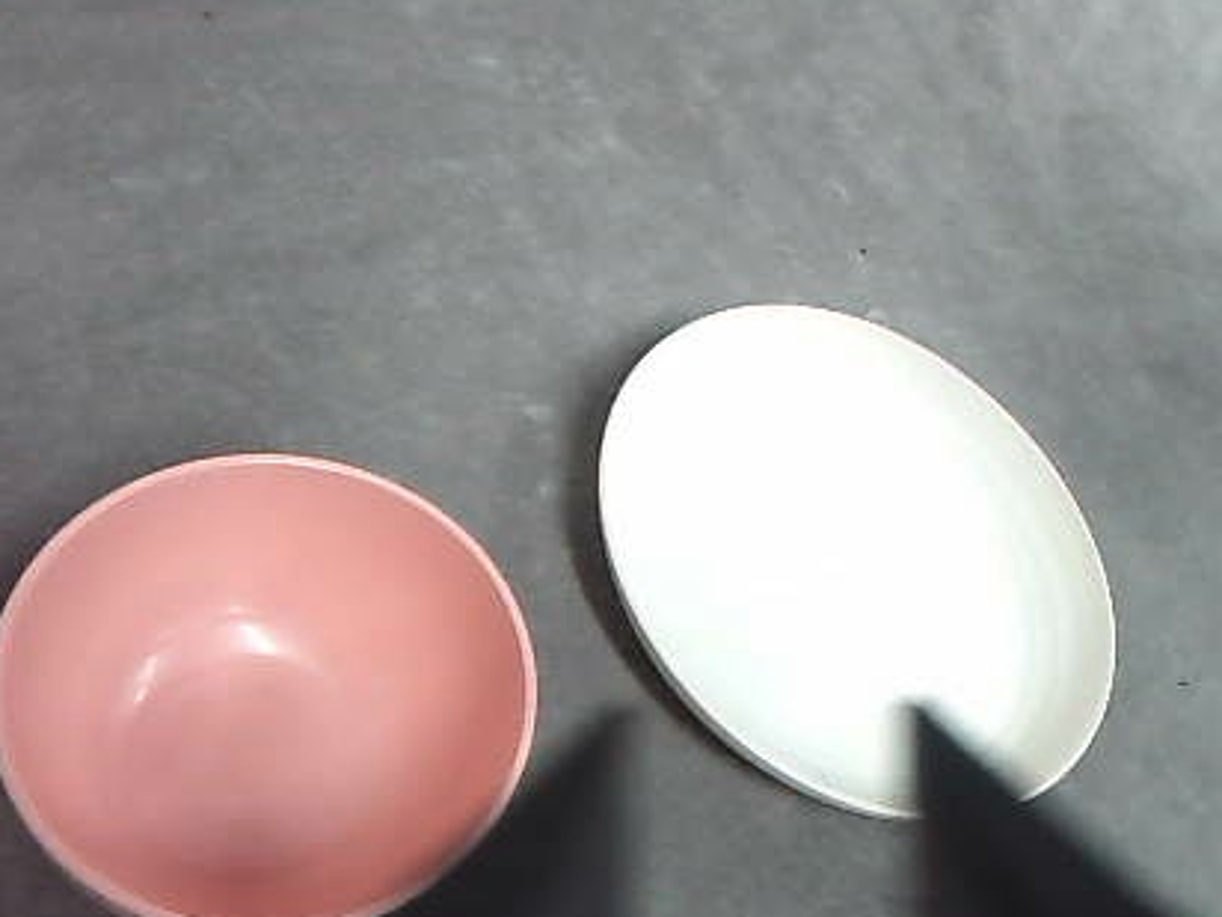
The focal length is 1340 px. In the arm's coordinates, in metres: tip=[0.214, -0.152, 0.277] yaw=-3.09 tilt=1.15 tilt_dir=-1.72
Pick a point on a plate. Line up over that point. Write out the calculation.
Plate: pixel (852, 547)
Going straight down, the gripper lands: below the image
Gap right in the image ~ 0.133 m
Gap up in the image ~ 0.230 m
Image right, in the arm's axes = (cos(yaw), sin(yaw)) = (cos(-3.09), sin(-3.09)) = (-0.999, -0.052)
Image up, in the arm's axes = (-sin(yaw), cos(yaw)) = (0.052, -0.999)
Move = gap right * image right + gap up * image up = 0.133 * (-0.999, -0.052) + 0.230 * (0.052, -0.999) = (-0.121, -0.237) m
Target = tip + move = (0.214, -0.152) + (-0.121, -0.237) = (0.093, -0.389) m
Distance to move = sqrt((-0.121)**2 + (-0.237)**2) = 0.266 m
Lined up already (within 0.02 m)? 0.266 >= 0.02, so no
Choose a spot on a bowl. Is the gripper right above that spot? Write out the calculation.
Bowl: pixel (256, 692)
Going straight down, the gripper lands: below the image
Gap right in the image ~ -0.048 m
Gap up in the image ~ 0.127 m
Image right, in the arm's axes = (cos(yaw), sin(yaw)) = (cos(-3.09), sin(-3.09)) = (-0.999, -0.052)
Image up, in the arm's axes = (-sin(yaw), cos(yaw)) = (0.052, -0.999)
Move = gap right * image right + gap up * image up = -0.048 * (-0.999, -0.052) + 0.127 * (0.052, -0.999) = (0.055, -0.124) m
Target = tip + move = (0.214, -0.152) + (0.055, -0.124) = (0.269, -0.276) m
Distance to move = sqrt(0.055**2 + (-0.124)**2) = 0.136 m
Lined up (within 0.02 m)? 0.136 >= 0.02, so no
